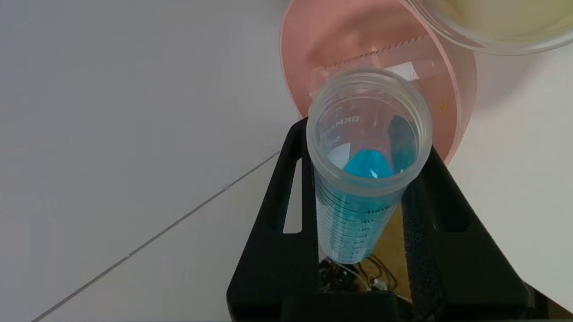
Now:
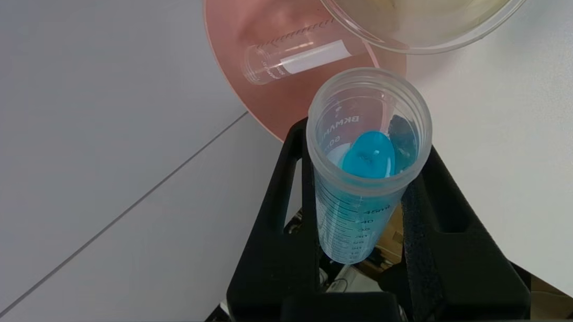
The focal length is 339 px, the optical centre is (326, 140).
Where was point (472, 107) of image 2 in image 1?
[539, 137]
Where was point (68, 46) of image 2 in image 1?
[158, 57]
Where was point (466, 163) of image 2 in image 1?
[529, 199]
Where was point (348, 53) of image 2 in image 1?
[415, 74]
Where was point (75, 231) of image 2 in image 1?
[131, 234]
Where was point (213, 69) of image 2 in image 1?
[274, 93]
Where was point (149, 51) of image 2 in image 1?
[222, 69]
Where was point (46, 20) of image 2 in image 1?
[145, 33]
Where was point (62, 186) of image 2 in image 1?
[129, 187]
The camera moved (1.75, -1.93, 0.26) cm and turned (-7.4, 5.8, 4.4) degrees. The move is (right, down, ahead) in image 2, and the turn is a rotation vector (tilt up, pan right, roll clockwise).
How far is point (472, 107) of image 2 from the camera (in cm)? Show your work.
Match in image 1: (539, 137)
Lens distortion: small
With the camera's turn undone = (539, 137) rotated by (7.4, -5.8, -4.4) degrees = (494, 80)
Shift in y = 80 - 107 = -27 px
Pixels from centre = 80 - 140 = -60 px
Depth = (focal length · move down - pixels from centre · move ahead) / shift = (339 · (-1.93) - (-60) · 0.26) / (-27) = (-654.27 - (-15.6)) / (-27) = -638.67 / (-27) = 23.7 cm
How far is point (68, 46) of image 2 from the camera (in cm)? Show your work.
Match in image 1: (158, 57)
Lens distortion: small
With the camera's turn undone = (158, 57) rotated by (7.4, -5.8, -4.4) degrees = (96, 18)
Shift in x = 96 - 68 = 28 px
Pixels from centre = 96 - 326 = -230 px
Depth = (focal length · move right - pixels from centre · move ahead) / shift = (339 · 1.75 - (-230) · 0.26) / 28 = (593.25 - (-59.8)) / 28 = 653.05 / 28 = 23.3 cm
